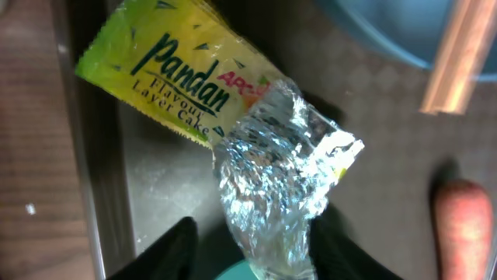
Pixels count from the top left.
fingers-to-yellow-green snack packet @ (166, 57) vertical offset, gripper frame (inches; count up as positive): +2.3
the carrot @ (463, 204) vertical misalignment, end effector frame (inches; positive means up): -1.2
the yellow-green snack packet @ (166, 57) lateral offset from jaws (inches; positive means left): +1.3
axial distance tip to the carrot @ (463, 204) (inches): 1.9
